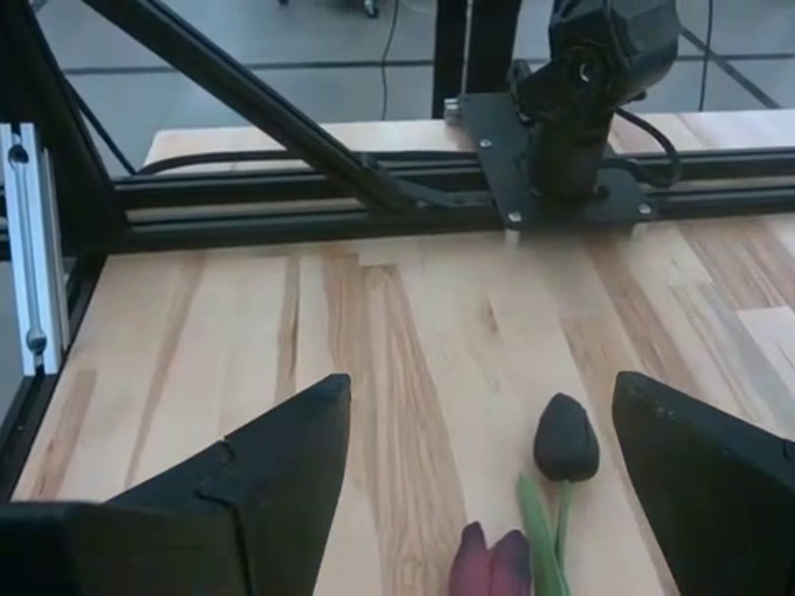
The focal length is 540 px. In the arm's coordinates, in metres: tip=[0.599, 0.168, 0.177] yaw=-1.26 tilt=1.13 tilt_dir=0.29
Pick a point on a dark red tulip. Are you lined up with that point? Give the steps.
Dark red tulip: at (496, 560)
Going straight down, the gripper lands: below the picture
Offset right in the picture ≈ 0.028 m
Offset up in the picture ≈ 0.025 m
Picture right, in the arm's axes = (cos(yaw), sin(yaw)) = (cos(-1.26), sin(-1.26)) = (0.306, -0.952)
Picture up, in the arm's axes = (-sin(yaw), cos(yaw)) = (0.952, 0.306)
Move = offset right · picture right + offset up · picture up = 0.028 · (0.306, -0.952) + 0.025 · (0.952, 0.306) = (0.032, -0.019) m
Goal = tip + move = (0.599, 0.168) + (0.032, -0.019) = (0.631, 0.149) m
Distance to move = √(0.032² + (-0.019)²) = 0.037 m
Lined up (within 0.02 m)? 0.037 ≥ 0.02, so no
